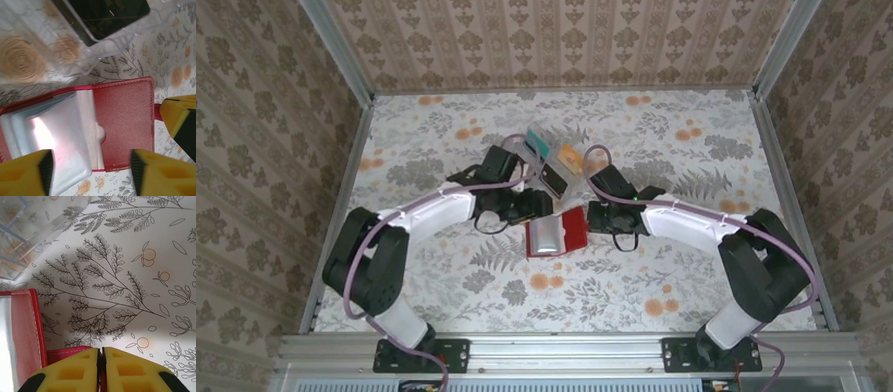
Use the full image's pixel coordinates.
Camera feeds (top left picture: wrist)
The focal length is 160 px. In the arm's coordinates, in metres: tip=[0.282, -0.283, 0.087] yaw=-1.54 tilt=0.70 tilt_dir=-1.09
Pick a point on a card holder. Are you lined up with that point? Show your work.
Card holder: pixel (123, 115)
Spot straight below the gripper: (54, 130)
Error right in the image ≈ 0.066 m
Error up in the image ≈ 0.006 m
Image right, in the arm's axes = (cos(yaw), sin(yaw)) = (cos(-1.54), sin(-1.54)) = (0.031, -1.000)
Image up, in the arm's axes = (-sin(yaw), cos(yaw)) = (1.000, 0.031)
Move = error right · image right + error up · image up = 0.066 · (0.031, -1.000) + 0.006 · (1.000, 0.031) = (0.008, -0.066) m
New position = tip + move = (0.282, -0.283) + (0.008, -0.066) = (0.290, -0.349) m
Distance to move = √(0.008² + (-0.066)²) = 0.066 m
Lined up (within 0.02 m)? 0.066 ≥ 0.02, so no
